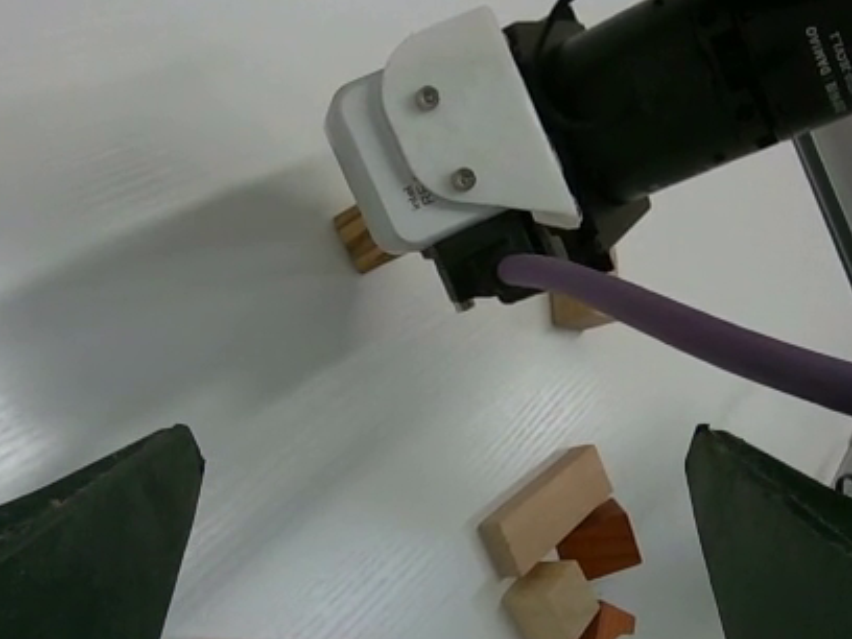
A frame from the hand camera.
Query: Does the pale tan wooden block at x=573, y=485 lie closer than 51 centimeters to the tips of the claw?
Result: Yep.
